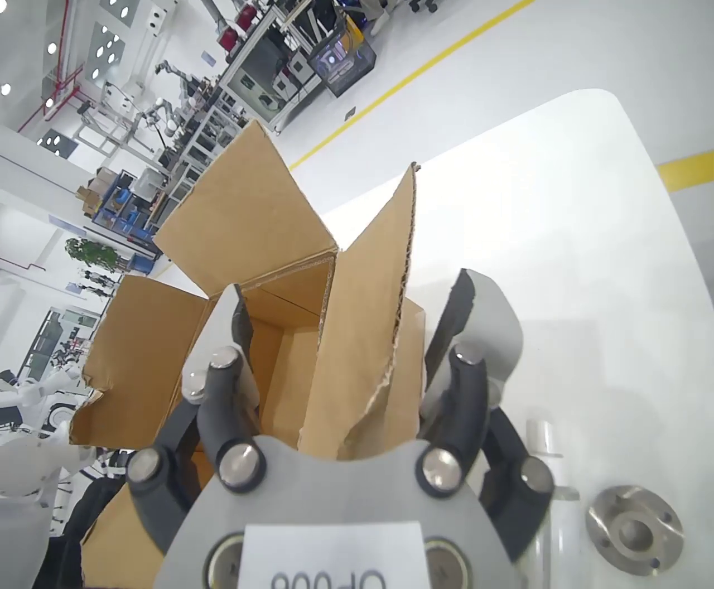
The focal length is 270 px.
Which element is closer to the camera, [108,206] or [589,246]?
[589,246]

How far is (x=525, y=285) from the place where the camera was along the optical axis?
265mm

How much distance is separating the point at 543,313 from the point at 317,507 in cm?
26.9

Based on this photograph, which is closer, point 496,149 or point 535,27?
point 496,149

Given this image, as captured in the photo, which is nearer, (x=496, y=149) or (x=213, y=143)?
(x=496, y=149)

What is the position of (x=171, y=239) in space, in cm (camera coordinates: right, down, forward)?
(-23.7, -5.6, 34.8)

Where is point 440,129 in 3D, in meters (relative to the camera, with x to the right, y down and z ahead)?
(0.485, -0.815, 1.405)

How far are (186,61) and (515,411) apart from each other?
6805mm

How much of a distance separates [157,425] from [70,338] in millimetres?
7791

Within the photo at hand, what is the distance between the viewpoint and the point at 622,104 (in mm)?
826

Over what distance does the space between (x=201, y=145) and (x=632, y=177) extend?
5382 millimetres

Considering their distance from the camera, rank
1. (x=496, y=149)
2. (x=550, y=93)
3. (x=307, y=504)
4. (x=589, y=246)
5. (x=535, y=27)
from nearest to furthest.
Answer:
(x=307, y=504) < (x=589, y=246) < (x=496, y=149) < (x=550, y=93) < (x=535, y=27)

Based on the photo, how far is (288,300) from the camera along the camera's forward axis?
361 mm

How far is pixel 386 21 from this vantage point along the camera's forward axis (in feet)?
8.271

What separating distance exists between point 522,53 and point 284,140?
8.395ft

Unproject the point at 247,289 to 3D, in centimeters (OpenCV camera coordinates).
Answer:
(-13.2, 1.0, 34.3)

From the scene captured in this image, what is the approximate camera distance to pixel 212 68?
4.703 m

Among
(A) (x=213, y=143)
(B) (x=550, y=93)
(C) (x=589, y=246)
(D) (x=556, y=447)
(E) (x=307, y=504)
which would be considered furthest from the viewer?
(A) (x=213, y=143)

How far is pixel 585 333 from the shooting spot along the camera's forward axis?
216 millimetres

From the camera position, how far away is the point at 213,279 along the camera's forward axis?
0.369 meters

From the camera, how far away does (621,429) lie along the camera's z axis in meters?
0.177

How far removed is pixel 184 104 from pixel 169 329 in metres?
5.448

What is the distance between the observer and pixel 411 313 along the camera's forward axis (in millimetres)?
306
